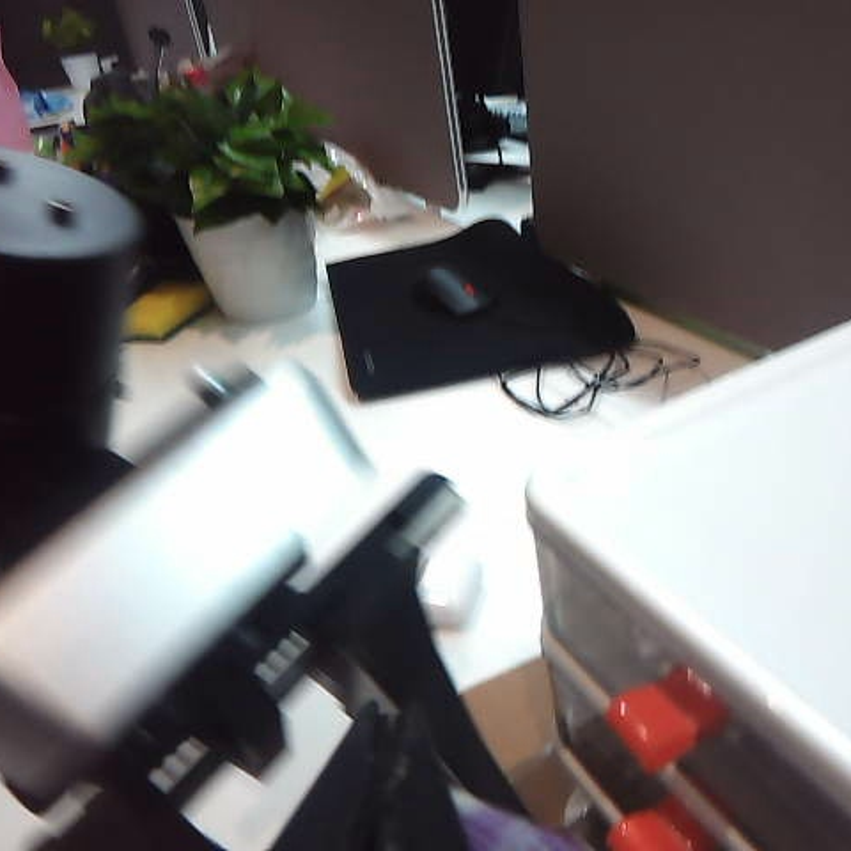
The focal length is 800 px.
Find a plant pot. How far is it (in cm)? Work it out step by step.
Location: (256, 265)
Edges: (200, 271), (313, 264)
Span in the image = √((313 − 200)² + (271 − 264)²) = 113 px
Real span ≈ 12.8 cm
Distance from the camera = focal length × real span / span in the image = 800 × 12.8 / 113 = 90.6 cm
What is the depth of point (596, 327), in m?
0.811
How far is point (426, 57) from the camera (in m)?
1.095
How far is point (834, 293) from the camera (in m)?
0.631
